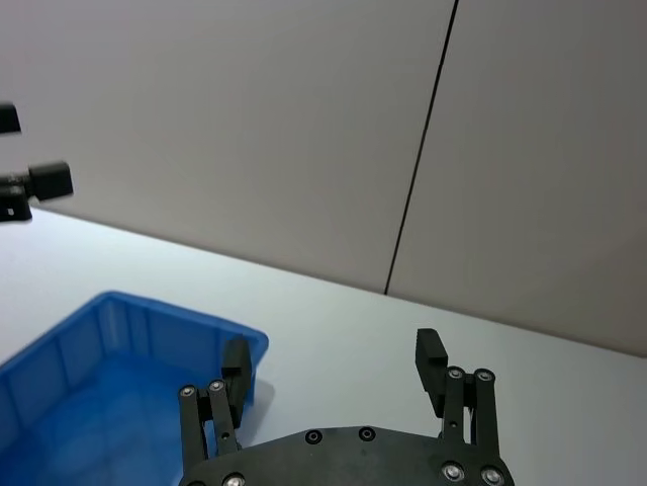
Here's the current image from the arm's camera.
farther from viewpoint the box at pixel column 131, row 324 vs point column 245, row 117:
point column 245, row 117
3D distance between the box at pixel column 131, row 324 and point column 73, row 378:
2.7 inches
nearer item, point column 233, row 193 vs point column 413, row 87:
point column 413, row 87
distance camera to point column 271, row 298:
21.7 inches
